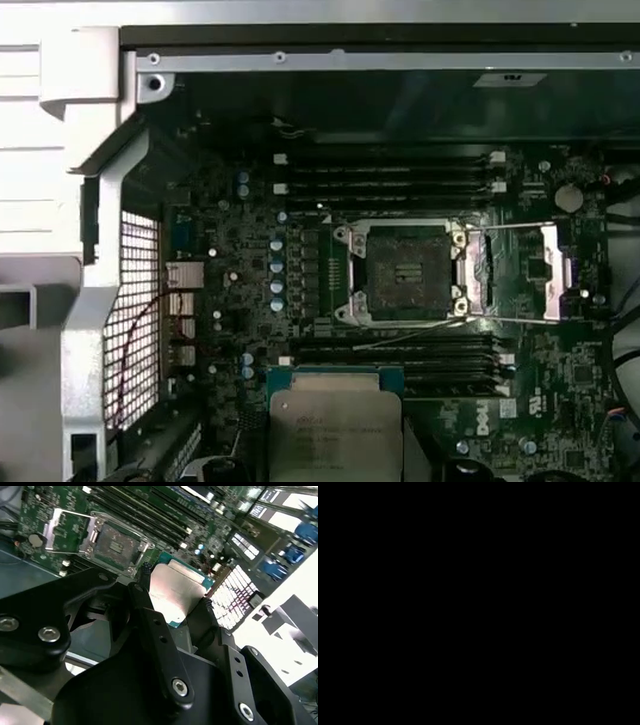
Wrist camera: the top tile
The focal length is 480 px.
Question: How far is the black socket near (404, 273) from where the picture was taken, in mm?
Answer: 331 millimetres or so.

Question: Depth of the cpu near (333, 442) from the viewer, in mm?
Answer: Roughly 150 millimetres.

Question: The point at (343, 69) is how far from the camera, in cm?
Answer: 18.6 centimetres, roughly.

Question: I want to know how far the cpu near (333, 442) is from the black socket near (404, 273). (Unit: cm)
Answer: I get 19.3 centimetres.

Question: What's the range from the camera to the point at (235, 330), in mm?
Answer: The point at (235, 330) sits about 325 millimetres away.

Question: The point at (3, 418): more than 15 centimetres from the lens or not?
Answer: yes

